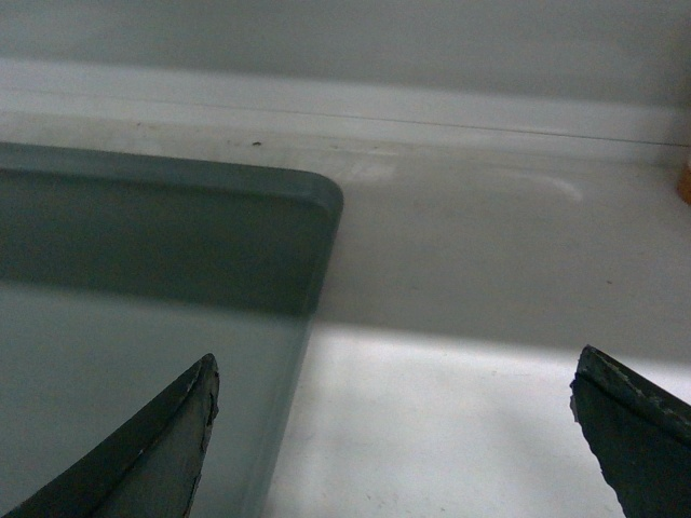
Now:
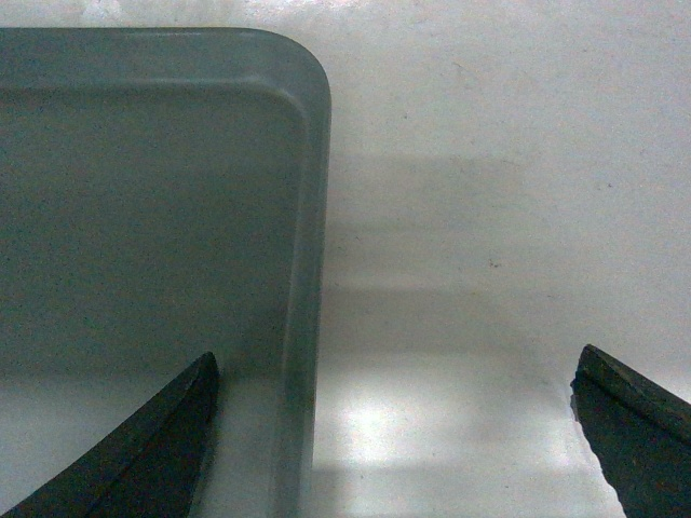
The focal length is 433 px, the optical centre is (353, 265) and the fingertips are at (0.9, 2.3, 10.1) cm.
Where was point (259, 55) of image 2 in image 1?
[311, 184]
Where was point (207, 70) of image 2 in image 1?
[284, 188]
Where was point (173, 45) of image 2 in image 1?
[275, 177]
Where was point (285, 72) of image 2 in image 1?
[321, 192]
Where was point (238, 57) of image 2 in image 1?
[300, 184]
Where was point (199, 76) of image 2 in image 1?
[280, 190]
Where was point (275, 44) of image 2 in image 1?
[319, 179]
